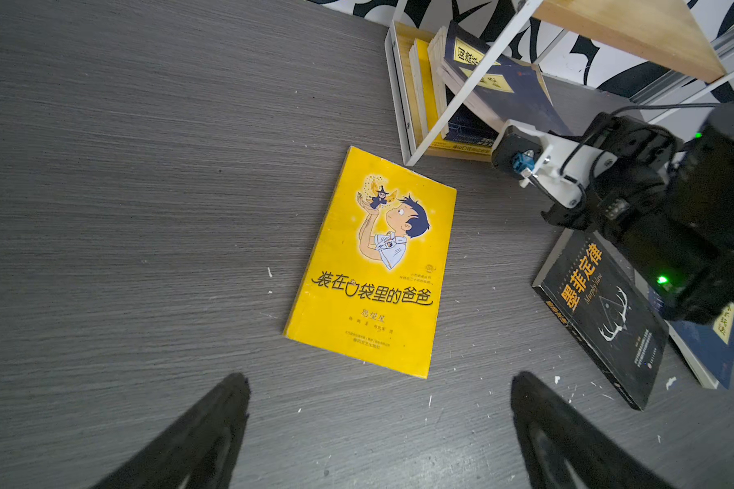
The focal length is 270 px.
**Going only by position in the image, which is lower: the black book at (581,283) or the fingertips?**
the fingertips

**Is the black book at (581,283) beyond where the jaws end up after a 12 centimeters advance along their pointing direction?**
yes

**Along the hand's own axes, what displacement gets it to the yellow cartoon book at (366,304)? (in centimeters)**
0.9 centimeters left, then 9.7 centimeters down, then 15.8 centimeters forward

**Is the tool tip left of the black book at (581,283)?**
yes

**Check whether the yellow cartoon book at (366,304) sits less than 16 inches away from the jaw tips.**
yes

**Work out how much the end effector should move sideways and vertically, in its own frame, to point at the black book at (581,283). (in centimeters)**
29.7 centimeters right, then 15.1 centimeters down

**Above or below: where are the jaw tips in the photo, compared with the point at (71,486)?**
above

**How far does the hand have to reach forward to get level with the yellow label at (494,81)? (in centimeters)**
34.7 centimeters

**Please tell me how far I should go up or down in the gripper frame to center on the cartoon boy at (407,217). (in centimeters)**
4.2 centimeters down

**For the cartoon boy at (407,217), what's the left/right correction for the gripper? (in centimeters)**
3.8 centimeters right

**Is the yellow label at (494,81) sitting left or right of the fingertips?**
right

